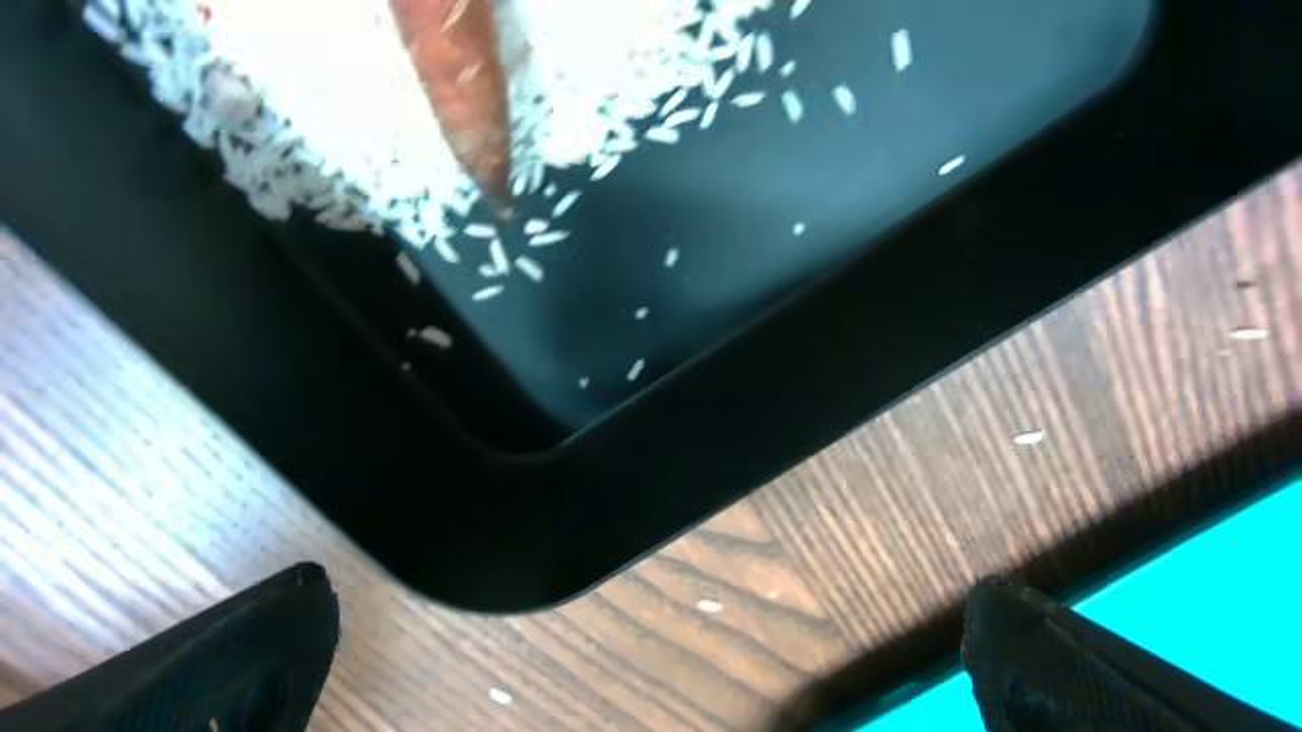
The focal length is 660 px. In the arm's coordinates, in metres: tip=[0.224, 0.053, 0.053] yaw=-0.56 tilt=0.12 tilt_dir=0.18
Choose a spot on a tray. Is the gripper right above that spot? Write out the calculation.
Tray: at (509, 478)
Going straight down, the gripper lands at: (632, 473)
Offset right in the picture ≈ -0.026 m
Offset up in the picture ≈ -0.013 m
Picture right, in the arm's axes = (cos(yaw), sin(yaw)) = (cos(-0.56), sin(-0.56)) = (0.847, -0.531)
Picture up, in the arm's axes = (-sin(yaw), cos(yaw)) = (0.531, 0.847)
Move = offset right · picture right + offset up · picture up = -0.026 · (0.847, -0.531) + (-0.013) · (0.531, 0.847) = (-0.029, 0.003) m
Target = tip + move = (0.224, 0.053) + (-0.029, 0.003) = (0.195, 0.056) m
Distance to move = √((-0.029)² + 0.003²) = 0.029 m
Lined up (within 0.02 m)? 0.029 ≥ 0.02, so no
